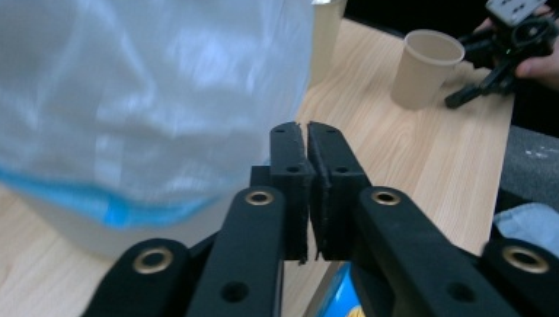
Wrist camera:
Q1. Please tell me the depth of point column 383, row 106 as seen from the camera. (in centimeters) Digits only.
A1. 43.5

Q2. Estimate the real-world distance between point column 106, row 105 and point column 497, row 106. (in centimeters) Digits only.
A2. 51.4

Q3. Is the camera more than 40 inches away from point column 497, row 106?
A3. No.

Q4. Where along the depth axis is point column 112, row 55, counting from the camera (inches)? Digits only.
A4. 3.9

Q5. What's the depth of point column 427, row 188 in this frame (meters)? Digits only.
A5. 0.351

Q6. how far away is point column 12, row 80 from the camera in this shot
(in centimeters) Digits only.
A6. 10.6

